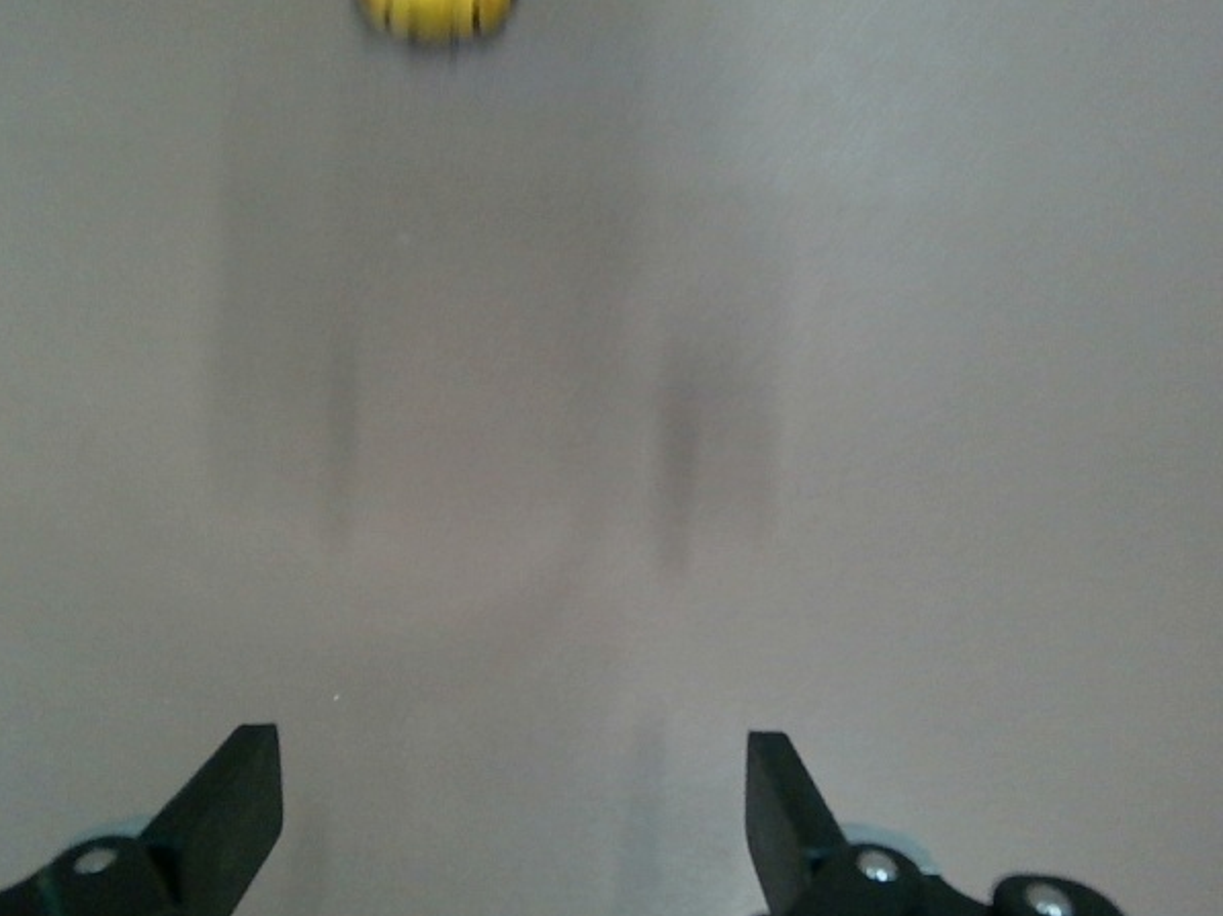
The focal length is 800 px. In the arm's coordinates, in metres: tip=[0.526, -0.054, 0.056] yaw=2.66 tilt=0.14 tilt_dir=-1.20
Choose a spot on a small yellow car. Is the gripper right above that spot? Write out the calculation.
Small yellow car: at (425, 3)
Spot straight below the gripper: (555, 661)
Offset right in the picture ~ -0.036 m
Offset up in the picture ~ 0.189 m
Picture right, in the arm's axes = (cos(yaw), sin(yaw)) = (cos(2.66), sin(2.66)) = (-0.886, 0.463)
Picture up, in the arm's axes = (-sin(yaw), cos(yaw)) = (-0.463, -0.886)
Move = offset right * picture right + offset up * picture up = -0.036 * (-0.886, 0.463) + 0.189 * (-0.463, -0.886) = (-0.056, -0.184) m
Goal = tip + move = (0.526, -0.054) + (-0.056, -0.184) = (0.470, -0.238) m
Length of the move = sqrt((-0.056)**2 + (-0.184)**2) = 0.192 m
Lined up (within 0.02 m)? 0.192 >= 0.02, so no
